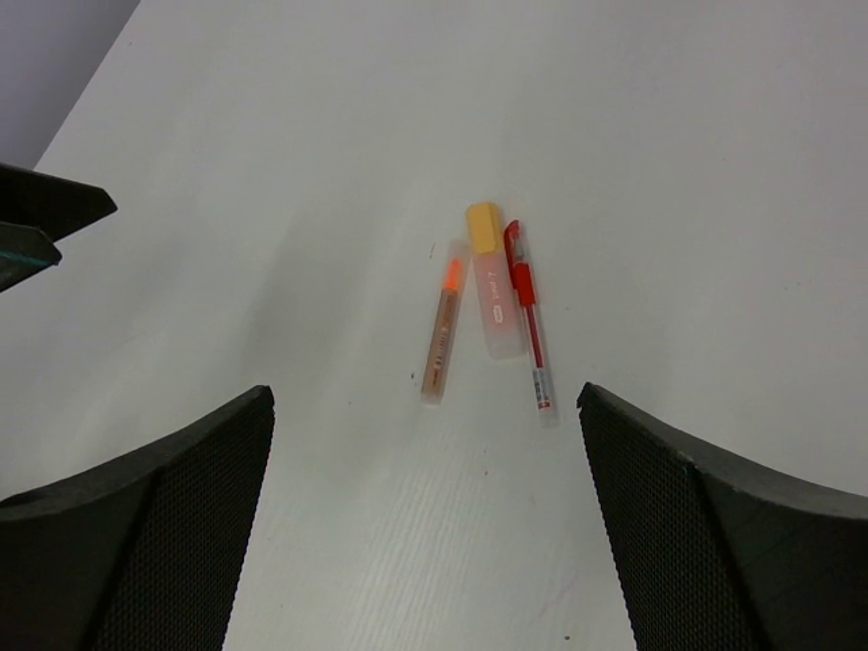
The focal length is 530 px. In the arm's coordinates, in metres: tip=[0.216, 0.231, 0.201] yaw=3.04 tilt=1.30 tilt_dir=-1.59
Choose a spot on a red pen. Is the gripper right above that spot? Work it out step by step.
Red pen: at (513, 240)
Spot straight below the gripper: (526, 484)
Gap right in the picture ≈ 0.005 m (as if seen from straight overhead; perspective puts the point's pixel left of the landing spot)
Gap up in the picture ≈ 0.163 m
Picture right, in the arm's axes = (cos(yaw), sin(yaw)) = (cos(3.04), sin(3.04)) = (-0.995, 0.101)
Picture up, in the arm's axes = (-sin(yaw), cos(yaw)) = (-0.101, -0.995)
Move = gap right × picture right + gap up × picture up = 0.005 × (-0.995, 0.101) + 0.163 × (-0.101, -0.995) = (-0.021, -0.162) m
Goal = tip + move = (0.216, 0.231) + (-0.021, -0.162) = (0.195, 0.069) m
Distance to move = √((-0.021)² + (-0.162)²) = 0.163 m
Lined up (within 0.02 m)? 0.163 ≥ 0.02, so no
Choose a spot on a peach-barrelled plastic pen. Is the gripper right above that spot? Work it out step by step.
Peach-barrelled plastic pen: at (459, 254)
Spot straight below the gripper: (526, 484)
Gap right in the picture ≈ -0.036 m
Gap up in the picture ≈ 0.164 m
Picture right, in the arm's axes = (cos(yaw), sin(yaw)) = (cos(3.04), sin(3.04)) = (-0.995, 0.101)
Picture up, in the arm's axes = (-sin(yaw), cos(yaw)) = (-0.101, -0.995)
Move = gap right × picture right + gap up × picture up = -0.036 × (-0.995, 0.101) + 0.164 × (-0.101, -0.995) = (0.019, -0.167) m
Goal = tip + move = (0.216, 0.231) + (0.019, -0.167) = (0.235, 0.064) m
Distance to move = √(0.019² + (-0.167)²) = 0.168 m
Lined up (within 0.02 m)? 0.168 ≥ 0.02, so no
